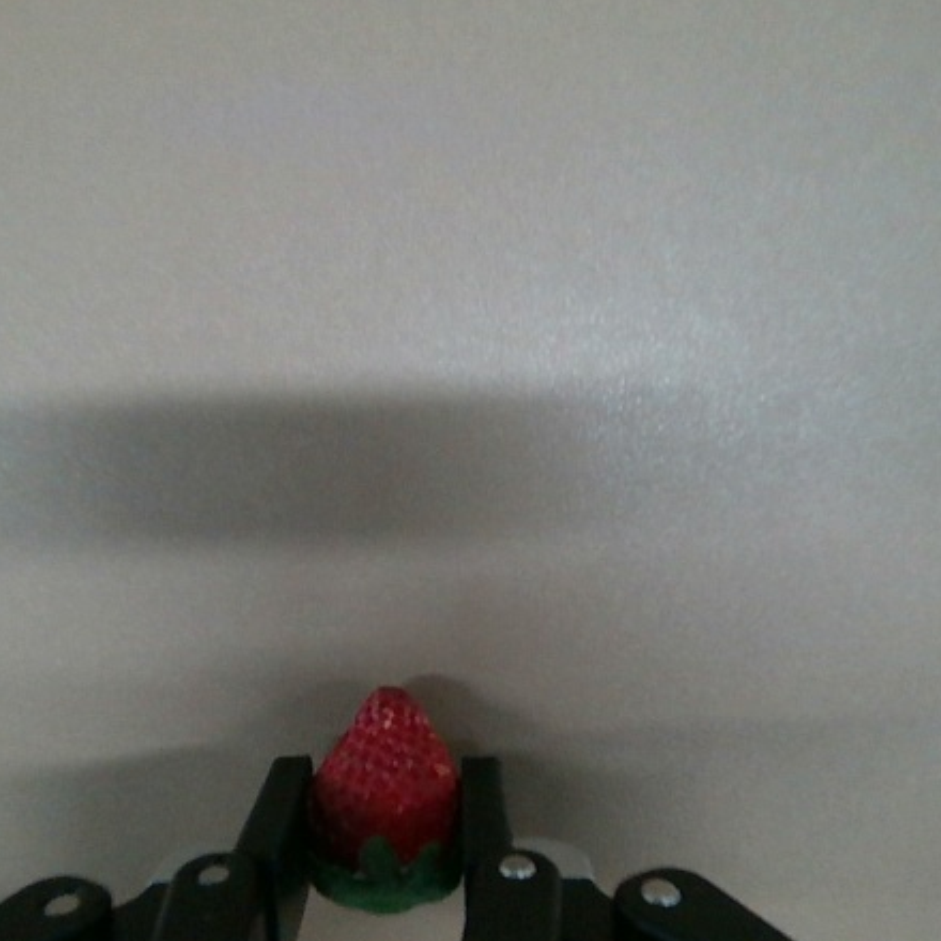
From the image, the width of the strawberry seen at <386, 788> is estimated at 2.5 centimeters.
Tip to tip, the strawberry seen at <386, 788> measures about 3.7 centimeters.
